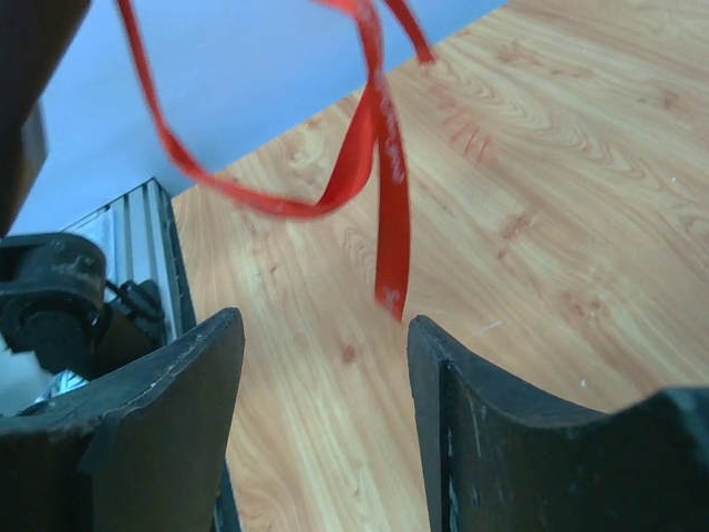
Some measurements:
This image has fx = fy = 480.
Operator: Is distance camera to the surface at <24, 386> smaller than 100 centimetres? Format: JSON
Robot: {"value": true}
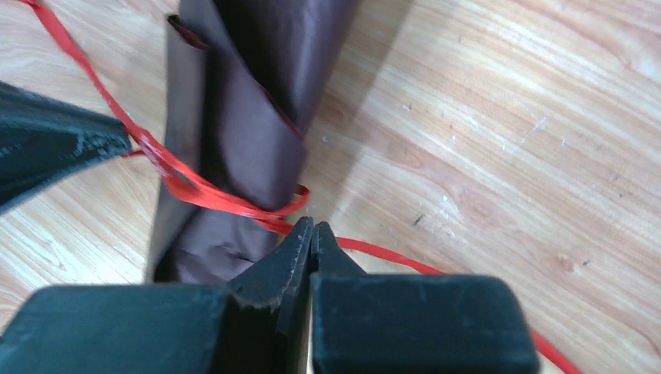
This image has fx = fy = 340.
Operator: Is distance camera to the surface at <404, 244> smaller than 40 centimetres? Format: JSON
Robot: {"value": true}
